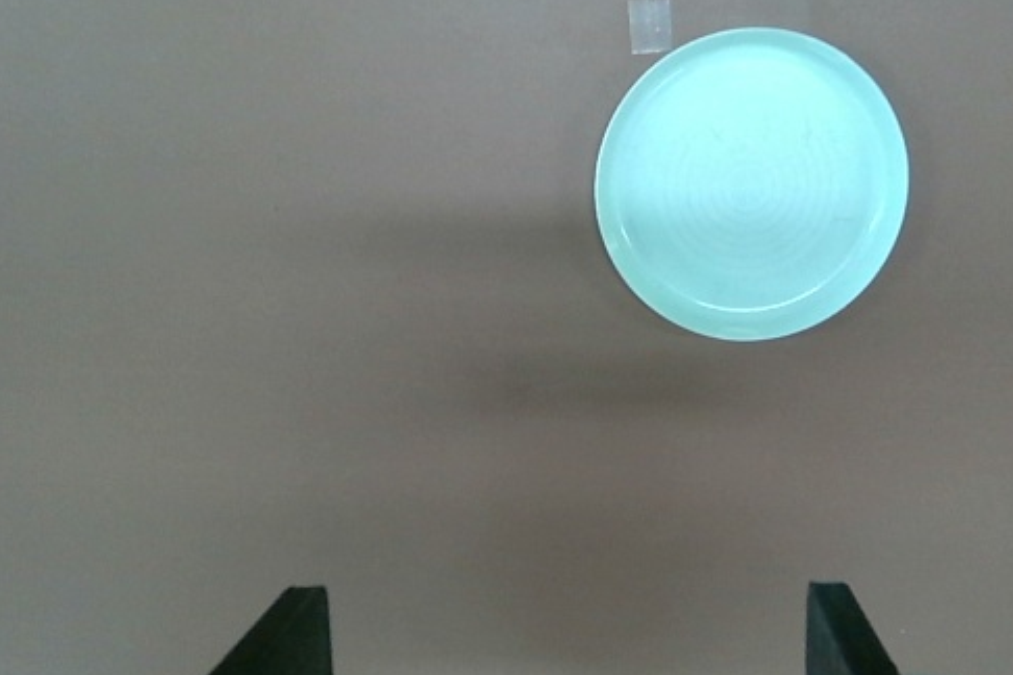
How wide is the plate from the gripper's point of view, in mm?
187 millimetres.
